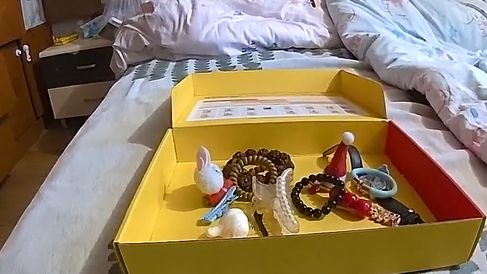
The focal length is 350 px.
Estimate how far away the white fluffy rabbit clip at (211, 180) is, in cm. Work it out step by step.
Real span ≈ 5.1 cm
Endpoints: (196, 160), (223, 197)
Apparent span = √((223 - 196)² + (197 - 160)²) = 46 px
Distance from the camera = focal length × real span / apparent span = 350 × 5.1 / 46 = 38.8 cm
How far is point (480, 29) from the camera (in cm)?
96.0
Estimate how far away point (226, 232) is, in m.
0.316
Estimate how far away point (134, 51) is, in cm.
104.2
